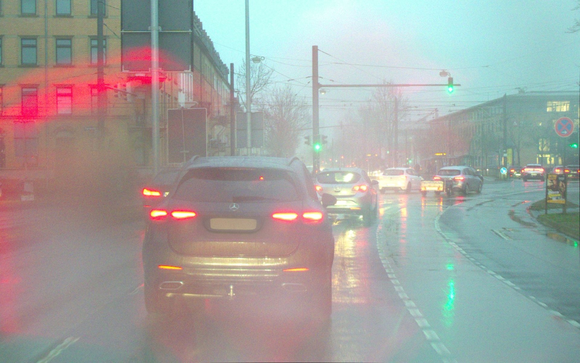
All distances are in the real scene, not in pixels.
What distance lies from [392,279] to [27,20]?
216 ft

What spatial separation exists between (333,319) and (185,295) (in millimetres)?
1345

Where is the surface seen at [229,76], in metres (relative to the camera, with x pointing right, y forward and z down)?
(-0.53, 9.26, -0.90)

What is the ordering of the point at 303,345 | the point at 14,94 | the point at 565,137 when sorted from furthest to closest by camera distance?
the point at 14,94 > the point at 565,137 > the point at 303,345

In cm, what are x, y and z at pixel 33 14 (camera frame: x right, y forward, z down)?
(-1753, 7113, -1117)

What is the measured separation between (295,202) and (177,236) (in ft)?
3.61

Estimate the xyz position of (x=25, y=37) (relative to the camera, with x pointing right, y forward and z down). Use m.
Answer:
(-18.04, 71.02, -9.57)

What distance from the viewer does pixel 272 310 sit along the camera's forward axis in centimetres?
924

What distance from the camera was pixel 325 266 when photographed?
30.4ft

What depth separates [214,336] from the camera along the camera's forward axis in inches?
363

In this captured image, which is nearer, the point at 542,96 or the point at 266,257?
the point at 266,257

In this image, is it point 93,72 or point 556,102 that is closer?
point 556,102

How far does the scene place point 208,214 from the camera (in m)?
9.31

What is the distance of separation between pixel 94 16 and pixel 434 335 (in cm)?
6504

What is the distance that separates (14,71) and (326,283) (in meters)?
65.1

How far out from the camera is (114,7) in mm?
71803

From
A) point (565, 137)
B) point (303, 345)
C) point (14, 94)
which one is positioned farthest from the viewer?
point (14, 94)

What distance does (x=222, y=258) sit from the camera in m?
9.28

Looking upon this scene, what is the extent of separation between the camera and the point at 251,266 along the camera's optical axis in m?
9.30

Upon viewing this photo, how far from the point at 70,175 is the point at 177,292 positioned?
64.2 meters

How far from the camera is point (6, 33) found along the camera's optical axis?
70.8m

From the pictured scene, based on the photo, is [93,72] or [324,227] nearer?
[324,227]

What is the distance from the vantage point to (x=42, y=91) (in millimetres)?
71382
